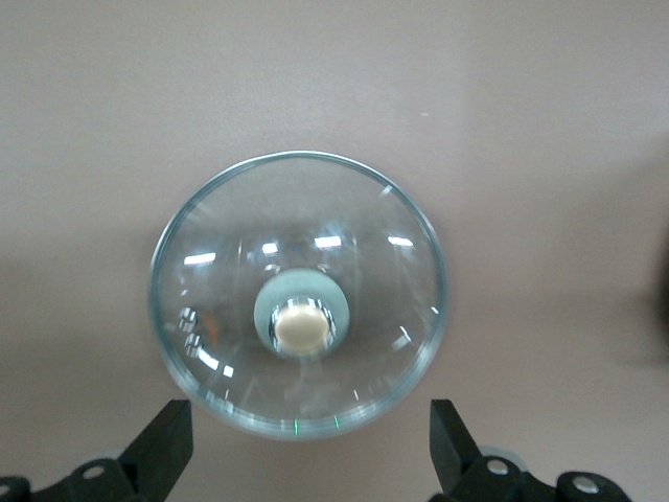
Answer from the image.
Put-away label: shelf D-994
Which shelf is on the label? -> Shelf D-994
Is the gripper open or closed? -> The gripper is open.
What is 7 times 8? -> It is 56
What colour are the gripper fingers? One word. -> Black
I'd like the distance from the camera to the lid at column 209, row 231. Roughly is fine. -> around 32 centimeters
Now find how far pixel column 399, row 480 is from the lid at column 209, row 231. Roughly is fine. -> around 29 centimeters
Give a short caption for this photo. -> Clear round lid below an open gripper
